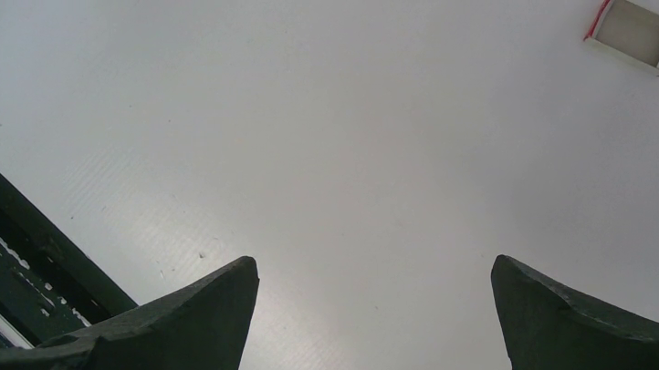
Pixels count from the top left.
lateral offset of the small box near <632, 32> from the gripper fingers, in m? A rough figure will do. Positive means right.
0.21

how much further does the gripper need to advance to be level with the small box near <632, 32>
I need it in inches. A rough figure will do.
9

